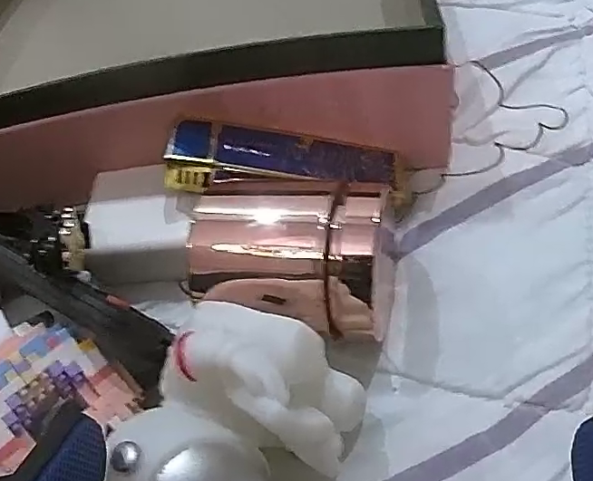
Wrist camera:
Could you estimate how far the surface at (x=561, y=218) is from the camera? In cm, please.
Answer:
17.7 centimetres.
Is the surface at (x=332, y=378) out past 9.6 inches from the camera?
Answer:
No.
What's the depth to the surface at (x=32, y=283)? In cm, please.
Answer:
15.3 centimetres.
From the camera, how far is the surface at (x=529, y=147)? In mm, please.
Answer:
197 millimetres.
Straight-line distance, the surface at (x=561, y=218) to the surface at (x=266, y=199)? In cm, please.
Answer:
10.2 centimetres.
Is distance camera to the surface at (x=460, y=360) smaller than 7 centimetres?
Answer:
No.
